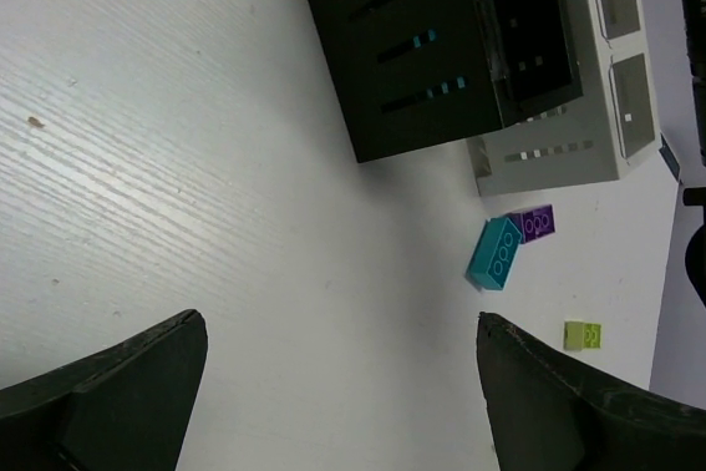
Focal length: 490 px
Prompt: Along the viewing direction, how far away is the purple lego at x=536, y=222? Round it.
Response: 51 centimetres

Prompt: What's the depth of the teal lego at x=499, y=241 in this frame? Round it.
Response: 47 centimetres

